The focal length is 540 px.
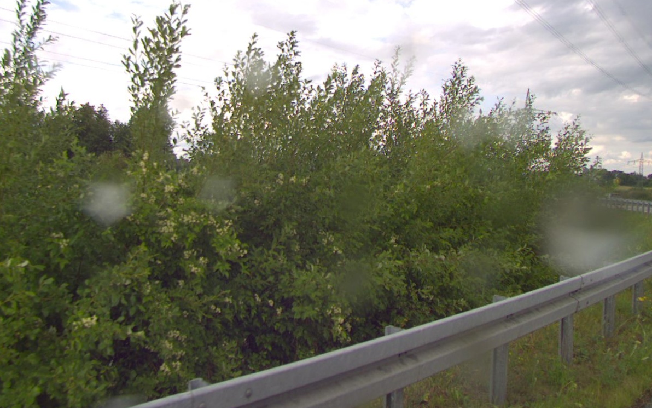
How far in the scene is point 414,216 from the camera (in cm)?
622

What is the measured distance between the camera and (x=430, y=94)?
8742 mm

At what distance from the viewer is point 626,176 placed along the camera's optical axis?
10324 mm

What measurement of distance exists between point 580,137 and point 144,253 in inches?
321

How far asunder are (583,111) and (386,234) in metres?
6.11

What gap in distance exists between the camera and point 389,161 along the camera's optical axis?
7148 mm

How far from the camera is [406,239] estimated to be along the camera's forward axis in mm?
6374

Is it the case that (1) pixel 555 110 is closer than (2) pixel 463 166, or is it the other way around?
(2) pixel 463 166

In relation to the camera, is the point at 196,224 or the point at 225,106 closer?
the point at 196,224

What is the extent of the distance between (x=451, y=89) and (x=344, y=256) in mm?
3364

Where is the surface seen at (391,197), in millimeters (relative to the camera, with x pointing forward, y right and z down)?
(5655, 640, -62)

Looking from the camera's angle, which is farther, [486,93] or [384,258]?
[486,93]

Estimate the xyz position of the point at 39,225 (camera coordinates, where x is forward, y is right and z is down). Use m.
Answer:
(3.60, -2.03, 0.15)

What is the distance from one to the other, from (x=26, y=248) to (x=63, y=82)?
2.42 metres

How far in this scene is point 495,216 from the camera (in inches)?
321

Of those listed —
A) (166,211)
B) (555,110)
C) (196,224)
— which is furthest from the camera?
(555,110)

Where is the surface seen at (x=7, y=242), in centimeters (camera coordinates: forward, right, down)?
(390, -245, 29)

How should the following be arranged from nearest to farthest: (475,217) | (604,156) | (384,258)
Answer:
(384,258) → (475,217) → (604,156)

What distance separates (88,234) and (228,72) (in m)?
4.68

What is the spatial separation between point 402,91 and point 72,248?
19.4 ft

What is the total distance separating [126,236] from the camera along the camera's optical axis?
4227mm

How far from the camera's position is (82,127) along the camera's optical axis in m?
6.09

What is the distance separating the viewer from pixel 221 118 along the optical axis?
4.45 meters
